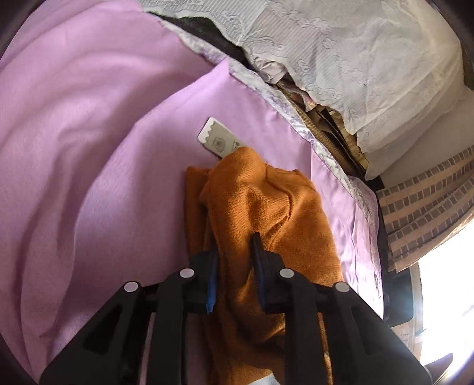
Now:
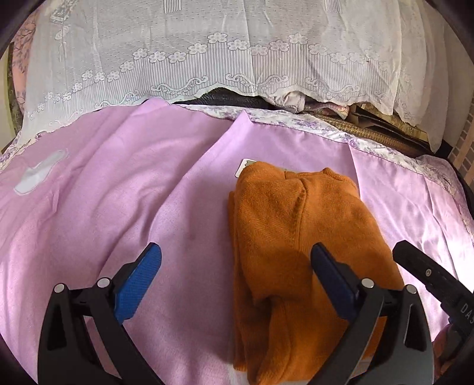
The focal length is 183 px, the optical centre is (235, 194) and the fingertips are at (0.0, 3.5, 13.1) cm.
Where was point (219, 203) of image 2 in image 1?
[175, 178]
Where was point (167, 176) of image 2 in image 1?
[108, 113]
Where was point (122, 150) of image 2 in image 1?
[62, 51]
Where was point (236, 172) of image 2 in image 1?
[199, 133]
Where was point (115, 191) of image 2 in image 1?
[27, 128]
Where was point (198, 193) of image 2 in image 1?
[152, 157]
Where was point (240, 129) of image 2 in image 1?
[217, 78]
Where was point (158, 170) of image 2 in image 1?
[98, 100]
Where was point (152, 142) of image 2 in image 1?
[104, 51]
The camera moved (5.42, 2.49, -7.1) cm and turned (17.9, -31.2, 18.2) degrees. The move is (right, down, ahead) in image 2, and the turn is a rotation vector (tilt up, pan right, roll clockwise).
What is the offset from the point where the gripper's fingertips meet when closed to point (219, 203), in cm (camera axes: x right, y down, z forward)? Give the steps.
Match in image 1: (175, 178)
Lens distortion: small
Without the rotation = (175, 178) rotated by (-17.9, 31.2, -18.2) degrees = (284, 240)
Parallax in x = 284 - 219 = 65 px
Pixels from centre = 284 - 235 = 49 px
Depth = (focal length × move right - pixels from centre × move ahead) / parallax = (183 × 5.42 - 49 × (-7.1)) / 65 = (991.86 - (-347.9)) / 65 = 1339.76 / 65 = 20.6 cm
Right of the camera = (x - centre x) × depth / focal length = (219 - 235) × 20.6 / 183 = -1.8 cm
Down from the camera = (y - centre y) × depth / focal length = (203 - 194) × 20.6 / 183 = 1.0 cm
Offset = (right, down, depth) - fingertips = (-1.8, 1.0, 20.6) - (0.0, 3.5, 13.1) = (-1.8, -2.5, 7.5) cm
Between the fingers? no
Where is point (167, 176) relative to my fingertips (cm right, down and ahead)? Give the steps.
Match in image 1: (108, 113)
Lens distortion: too large to triangulate
Depth ≈ 22.5 cm
Right of the camera ≈ -8.8 cm
Down from the camera ≈ -2.4 cm
Offset = (right, down, depth) - fingertips = (-8.8, -2.4, 22.5) - (0.0, 3.5, 13.1) = (-8.8, -5.9, 9.4) cm
Between the fingers? no
